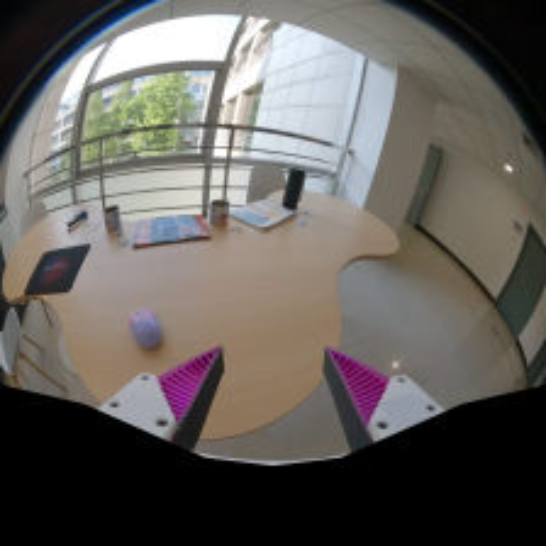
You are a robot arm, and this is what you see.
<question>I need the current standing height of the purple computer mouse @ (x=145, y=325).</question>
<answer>The purple computer mouse @ (x=145, y=325) stands 3.9 centimeters high.</answer>
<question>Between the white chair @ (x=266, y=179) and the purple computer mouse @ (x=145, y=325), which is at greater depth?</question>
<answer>Measured from the camera, the farther of the white chair @ (x=266, y=179) and the purple computer mouse @ (x=145, y=325) is the white chair.</answer>
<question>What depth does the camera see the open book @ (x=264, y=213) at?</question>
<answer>Seen from the camera, the open book @ (x=264, y=213) lies at a depth of 92.2 centimeters.</answer>
